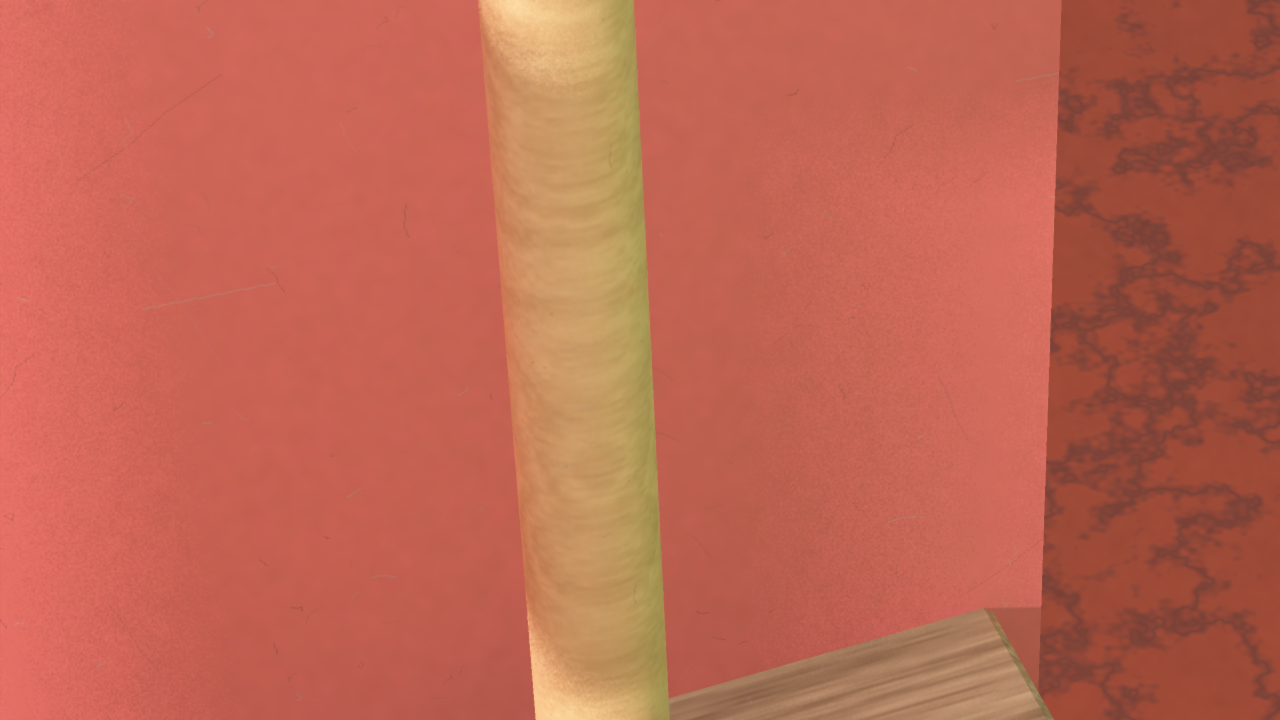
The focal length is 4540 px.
Q1. camera-to-point at (968, 195) minus camera-to-point at (584, 533) (centimetres)? Just the number.
A1. 15.1

Q2. Along the viewing direction, how far away is the point at (1160, 29) (centimetres)? Just the number.
A2. 231.4

Q3. How far would I have to move to get from the point at (306, 440) to the point at (1160, 29) in a straight line (centimetres)? Just the number.
A3. 158.3

Q4. Depth estimate for the point at (1120, 479), please. Use centimetres. Just the number.
A4. 208.2

Q5. Of the point at (1082, 44) and the point at (306, 440), which one is farther from the camera?
A5. point at (1082, 44)

Q6. Estimate how far the point at (1120, 479) lies from the point at (1082, 44) in the physical scene. Use centimetres. Just the number.
A6. 31.2

Q7. Depth estimate for the point at (472, 155), please. Use centimetres. Just the number.
A7. 74.6

Q8. How far off is the point at (472, 155) from the point at (584, 533) (centimetres)? Just the number.
A8. 12.2

